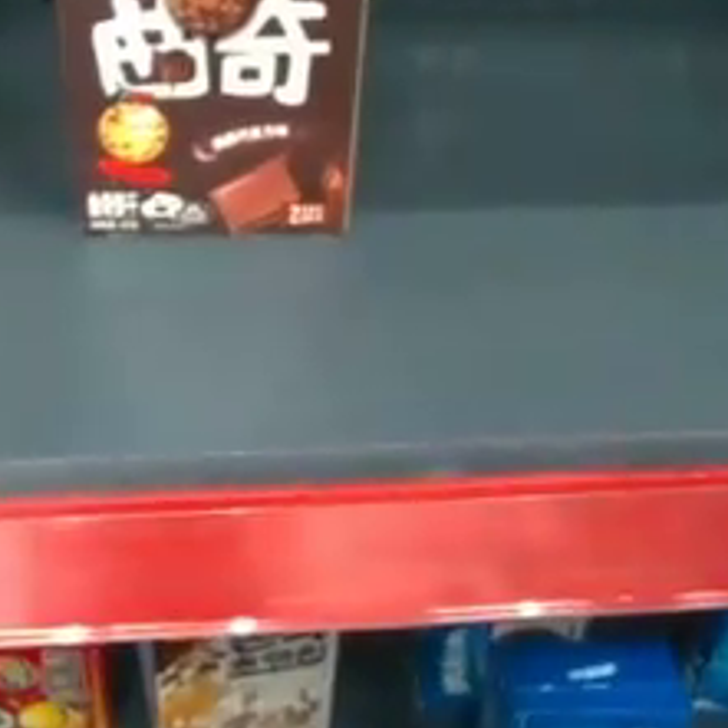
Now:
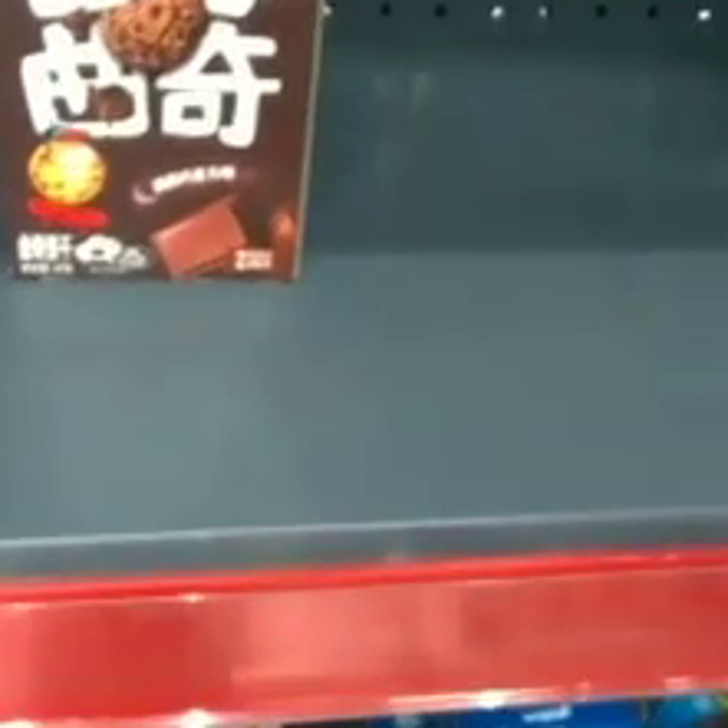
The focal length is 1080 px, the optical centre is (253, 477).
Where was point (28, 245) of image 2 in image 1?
[96, 203]
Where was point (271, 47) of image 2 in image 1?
[322, 11]
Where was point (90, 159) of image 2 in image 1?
[155, 120]
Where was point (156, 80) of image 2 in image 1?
[215, 44]
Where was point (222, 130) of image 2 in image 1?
[276, 89]
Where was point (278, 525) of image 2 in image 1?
[331, 443]
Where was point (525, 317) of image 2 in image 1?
[562, 263]
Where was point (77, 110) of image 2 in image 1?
[143, 73]
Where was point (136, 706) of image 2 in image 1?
[185, 612]
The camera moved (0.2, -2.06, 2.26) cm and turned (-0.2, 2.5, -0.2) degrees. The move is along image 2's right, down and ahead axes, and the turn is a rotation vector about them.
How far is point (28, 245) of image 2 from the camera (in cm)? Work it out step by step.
Same point in image 1: (96, 203)
Lens distortion: small
With the camera's turn undone = (96, 203) rotated by (0.2, -2.5, 0.2) degrees = (48, 196)
Shift in y = 196 - 245 = -49 px
Pixels from centre = 196 - 477 = -281 px
Depth = (focal length * move down - pixels from centre * move ahead) / shift = (1080 * (-2.06) - (-281) * 2.26) / (-49) = (-2224.8 - (-635.06)) / (-49) = -1589.74 / (-49) = 32.4 cm
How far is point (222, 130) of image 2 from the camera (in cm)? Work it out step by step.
Same point in image 1: (276, 89)
Lens distortion: small
With the camera's turn undone = (276, 89) rotated by (0.2, -2.5, 0.2) degrees = (230, 85)
Shift in y = 85 - 130 = -45 px
Pixels from centre = 85 - 477 = -392 px
Depth = (focal length * move down - pixels from centre * move ahead) / shift = (1080 * (-2.06) - (-392) * 2.26) / (-45) = (-2224.8 - (-885.92)) / (-45) = -1338.88 / (-45) = 29.8 cm
